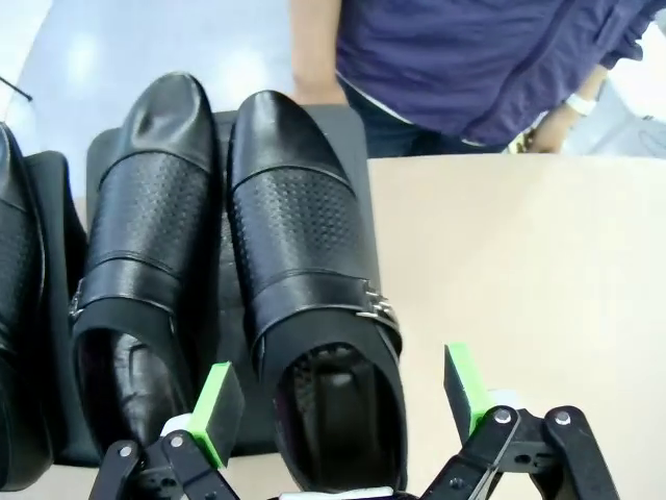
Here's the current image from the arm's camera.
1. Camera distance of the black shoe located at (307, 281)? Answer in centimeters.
Estimated at 16.7 cm.
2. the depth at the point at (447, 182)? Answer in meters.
Roughly 0.400 m.
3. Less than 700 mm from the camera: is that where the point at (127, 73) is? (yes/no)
no
